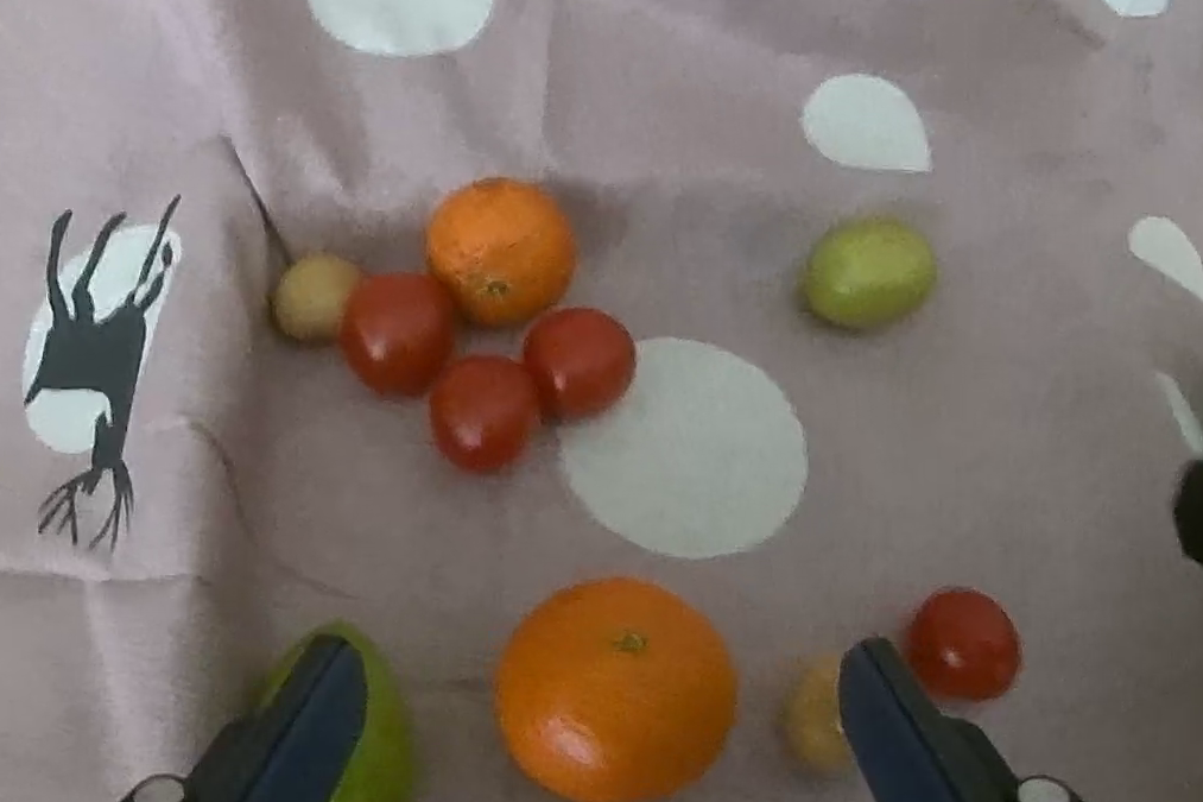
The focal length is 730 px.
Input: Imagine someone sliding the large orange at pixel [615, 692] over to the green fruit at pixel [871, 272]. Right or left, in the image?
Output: right
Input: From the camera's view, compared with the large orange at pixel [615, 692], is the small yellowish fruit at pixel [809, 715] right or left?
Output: right
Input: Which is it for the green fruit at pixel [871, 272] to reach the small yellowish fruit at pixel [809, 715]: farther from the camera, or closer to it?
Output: closer
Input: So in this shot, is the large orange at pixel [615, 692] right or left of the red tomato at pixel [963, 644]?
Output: left
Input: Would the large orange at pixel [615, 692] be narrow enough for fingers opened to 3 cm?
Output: nope
